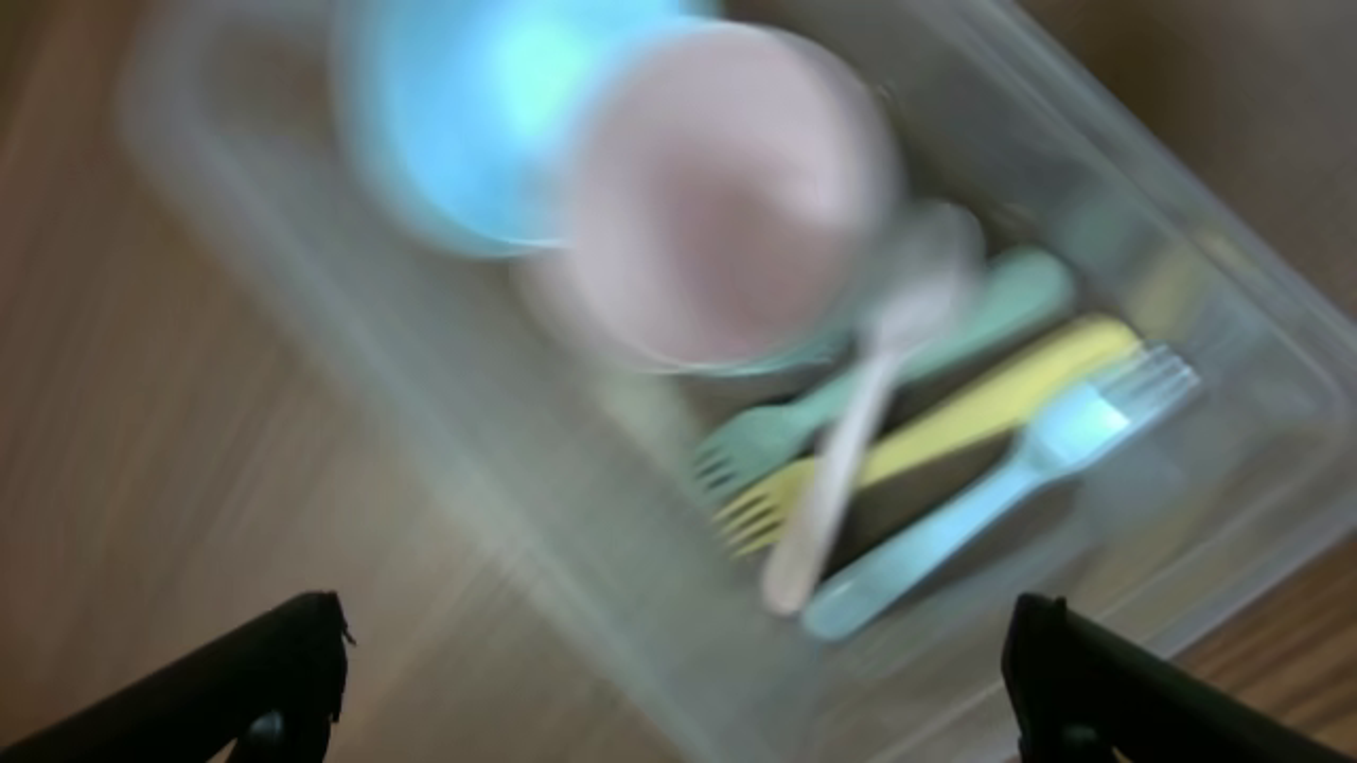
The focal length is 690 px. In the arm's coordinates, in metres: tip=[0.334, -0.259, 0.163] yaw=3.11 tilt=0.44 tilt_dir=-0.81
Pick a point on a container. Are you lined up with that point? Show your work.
Container: at (548, 437)
Where the gripper would land: (820, 413)
Offset right in the image: about -0.114 m
Offset up in the image: about -0.020 m
Image right, in the arm's axes = (cos(yaw), sin(yaw)) = (cos(3.11), sin(3.11)) = (-1.000, 0.032)
Image up, in the arm's axes = (-sin(yaw), cos(yaw)) = (-0.032, -1.000)
Move = offset right * image right + offset up * image up = -0.114 * (-1.000, 0.032) + (-0.020) * (-0.032, -1.000) = (0.115, 0.016) m
Goal = tip + move = (0.334, -0.259) + (0.115, 0.016) = (0.449, -0.243) m
Distance to move = sqrt(0.115^2 + 0.016^2) = 0.116 m
Lined up (within 0.02 m)? 0.116 >= 0.02, so no
